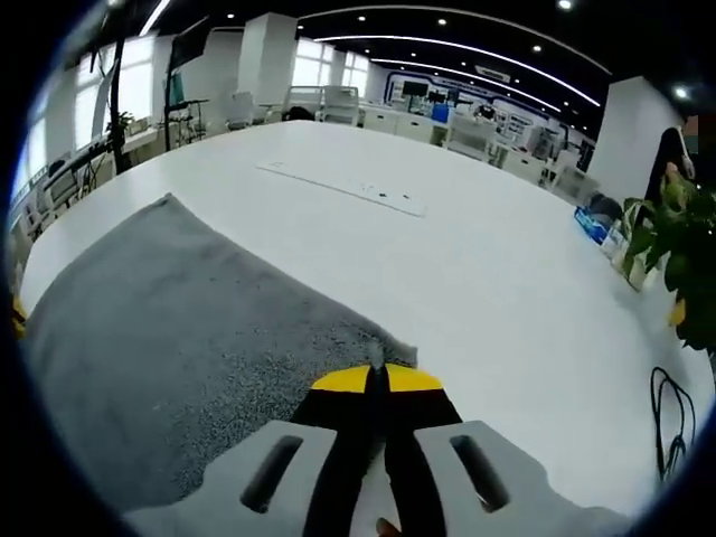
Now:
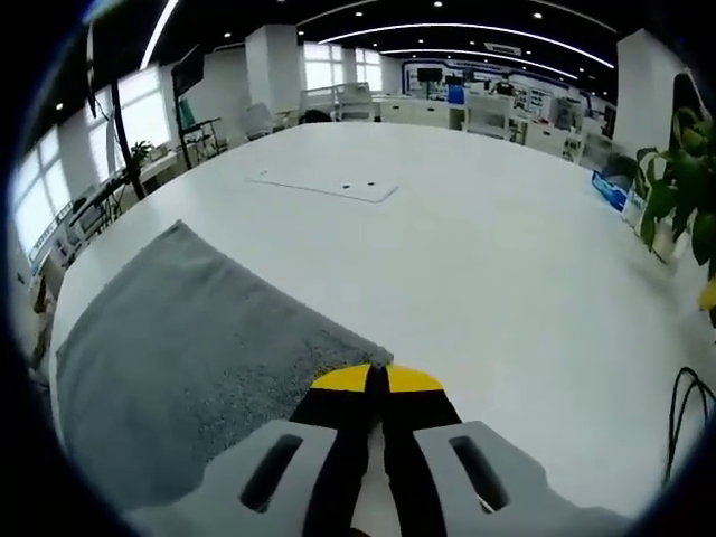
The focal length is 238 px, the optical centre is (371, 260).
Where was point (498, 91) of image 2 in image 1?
[481, 114]
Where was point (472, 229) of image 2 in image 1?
[503, 252]
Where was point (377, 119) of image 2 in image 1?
[360, 125]
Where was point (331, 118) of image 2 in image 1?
[315, 117]
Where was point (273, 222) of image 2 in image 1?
[314, 219]
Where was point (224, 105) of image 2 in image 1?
[209, 88]
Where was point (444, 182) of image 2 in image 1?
[466, 205]
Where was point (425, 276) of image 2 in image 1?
[484, 291]
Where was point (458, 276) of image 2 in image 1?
[506, 292]
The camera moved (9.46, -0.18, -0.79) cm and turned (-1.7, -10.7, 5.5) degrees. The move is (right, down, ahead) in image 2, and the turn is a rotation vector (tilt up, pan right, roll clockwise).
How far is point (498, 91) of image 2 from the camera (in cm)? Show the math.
Match in image 1: (481, 114)
Lens distortion: too large to triangulate
Estimated depth ≈ 372.3 cm
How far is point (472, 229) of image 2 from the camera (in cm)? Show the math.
Match in image 1: (503, 252)
Lens distortion: too large to triangulate
Estimated depth ≈ 22.5 cm
